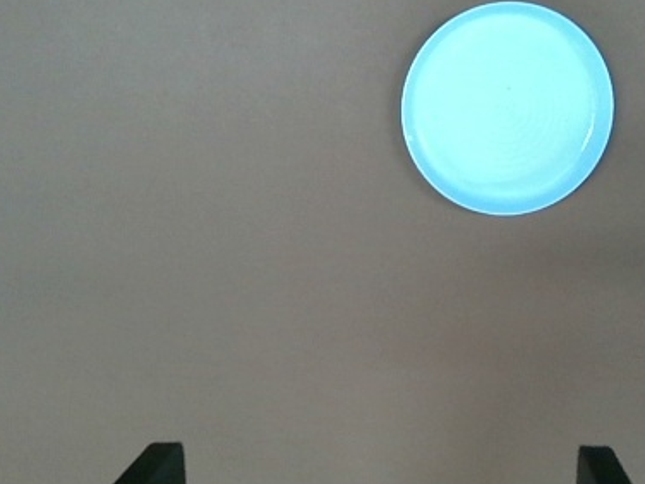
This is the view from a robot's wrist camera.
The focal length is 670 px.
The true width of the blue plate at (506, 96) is 18.6 cm.
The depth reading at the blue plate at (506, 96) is 59.5 cm.
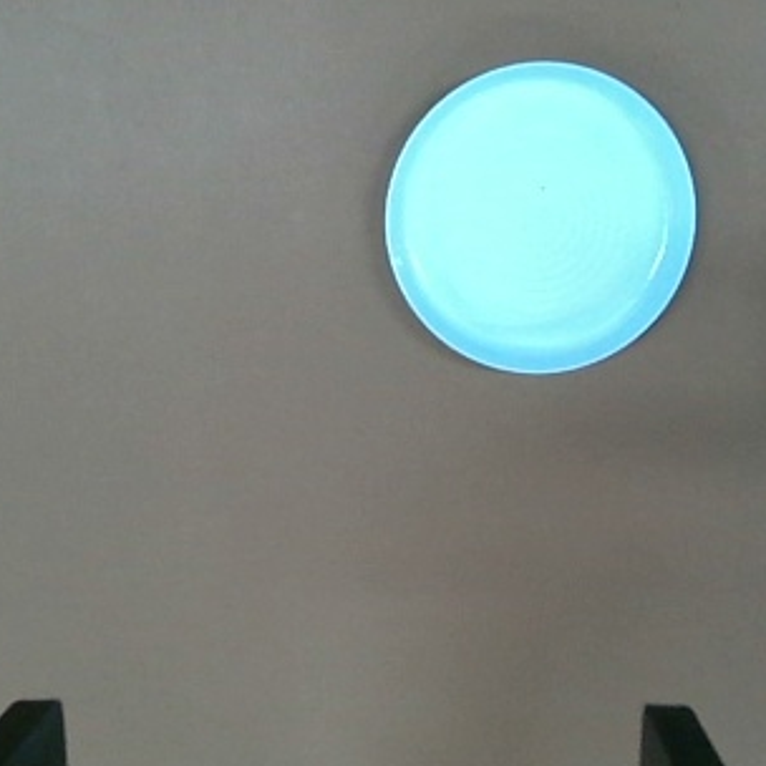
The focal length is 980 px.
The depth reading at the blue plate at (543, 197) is 59.7 cm.
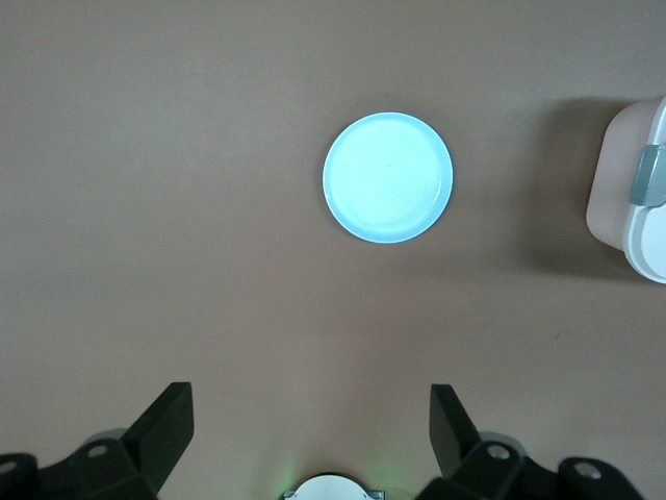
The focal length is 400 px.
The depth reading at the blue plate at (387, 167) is 58.8 cm.
